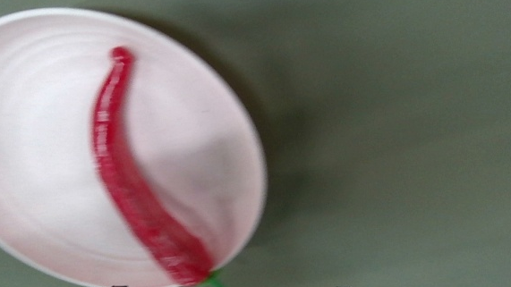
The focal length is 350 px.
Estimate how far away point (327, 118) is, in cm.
22.1
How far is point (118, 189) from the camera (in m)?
0.217
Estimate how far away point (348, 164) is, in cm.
23.7
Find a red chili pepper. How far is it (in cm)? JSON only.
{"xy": [132, 187], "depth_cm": 22.4}
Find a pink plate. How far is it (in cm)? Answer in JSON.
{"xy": [38, 115], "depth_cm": 21.3}
